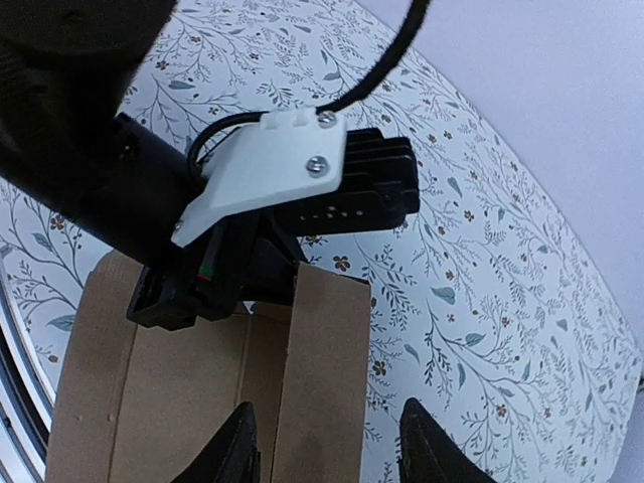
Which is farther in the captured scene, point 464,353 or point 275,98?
point 275,98

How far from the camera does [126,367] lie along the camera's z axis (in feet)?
0.71

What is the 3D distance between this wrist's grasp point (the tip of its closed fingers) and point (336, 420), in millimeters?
86

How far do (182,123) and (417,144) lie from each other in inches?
11.83

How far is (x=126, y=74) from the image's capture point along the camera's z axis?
7.0 centimetres

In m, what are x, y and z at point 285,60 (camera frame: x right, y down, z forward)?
(-0.054, -0.251, 0.437)

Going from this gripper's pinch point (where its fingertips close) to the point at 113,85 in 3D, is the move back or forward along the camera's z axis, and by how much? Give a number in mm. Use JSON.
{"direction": "back", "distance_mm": 24}

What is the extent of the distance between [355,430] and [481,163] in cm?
44.5

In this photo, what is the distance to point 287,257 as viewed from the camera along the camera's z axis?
186mm

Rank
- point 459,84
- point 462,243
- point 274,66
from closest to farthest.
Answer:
point 462,243, point 274,66, point 459,84

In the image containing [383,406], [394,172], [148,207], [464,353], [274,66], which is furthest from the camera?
[274,66]

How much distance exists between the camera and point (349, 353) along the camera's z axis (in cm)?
18.3

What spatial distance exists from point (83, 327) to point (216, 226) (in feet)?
0.55

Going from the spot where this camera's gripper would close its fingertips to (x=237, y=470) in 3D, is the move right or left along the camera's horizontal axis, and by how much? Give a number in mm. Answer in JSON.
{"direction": "left", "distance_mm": 19}

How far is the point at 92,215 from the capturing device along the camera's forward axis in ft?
0.40

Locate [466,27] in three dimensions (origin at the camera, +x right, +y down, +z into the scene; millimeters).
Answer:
(253, -375, 493)

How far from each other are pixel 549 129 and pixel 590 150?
79 mm

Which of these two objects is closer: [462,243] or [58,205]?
[58,205]

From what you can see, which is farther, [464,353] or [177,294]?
[464,353]

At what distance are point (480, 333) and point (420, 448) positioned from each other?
12.38 inches

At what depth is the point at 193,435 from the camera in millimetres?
207

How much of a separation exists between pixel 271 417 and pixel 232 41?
467 mm

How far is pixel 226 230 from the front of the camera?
144 mm

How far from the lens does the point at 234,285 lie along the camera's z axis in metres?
0.14

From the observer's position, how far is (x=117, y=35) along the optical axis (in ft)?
0.19

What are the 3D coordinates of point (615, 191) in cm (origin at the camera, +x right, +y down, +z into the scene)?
(48.6, -7.9, 42.4)

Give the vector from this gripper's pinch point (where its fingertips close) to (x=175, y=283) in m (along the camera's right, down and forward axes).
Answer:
(-0.060, -0.035, 0.033)
